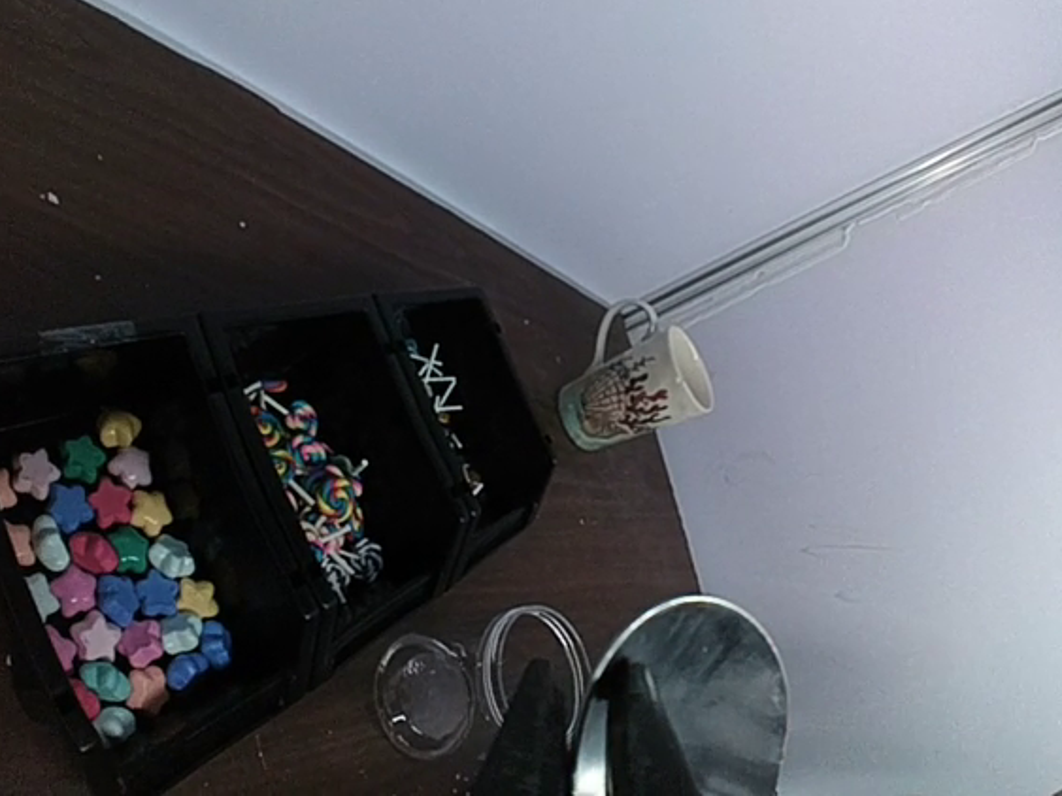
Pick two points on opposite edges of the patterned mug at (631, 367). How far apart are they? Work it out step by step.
True span ≈ 14.8 cm
Edge pixels: (560, 391), (694, 347)
Span in pixels = sqrt((694 - 560)^2 + (391 - 347)^2) = 141 px
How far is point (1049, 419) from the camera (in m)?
0.630
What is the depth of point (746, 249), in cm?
88.5
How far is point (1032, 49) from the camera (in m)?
0.593
